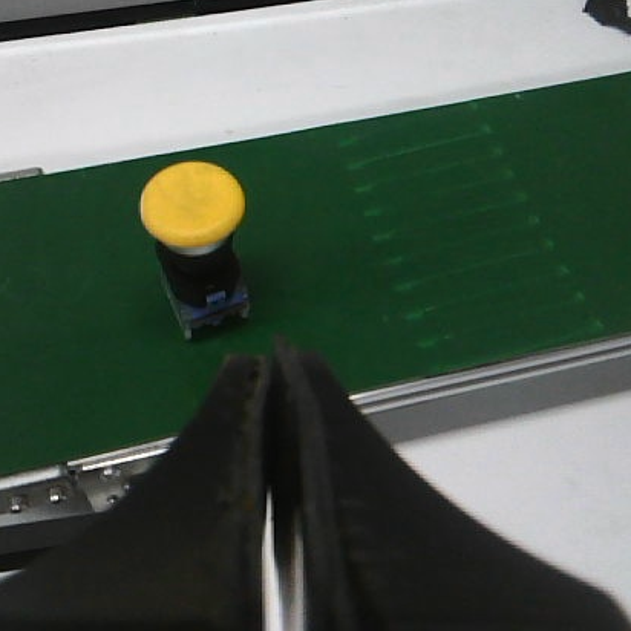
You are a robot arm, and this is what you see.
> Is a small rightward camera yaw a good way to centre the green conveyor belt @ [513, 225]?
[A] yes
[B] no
[A] yes
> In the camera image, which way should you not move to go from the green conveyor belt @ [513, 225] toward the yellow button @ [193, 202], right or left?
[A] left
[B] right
[B] right
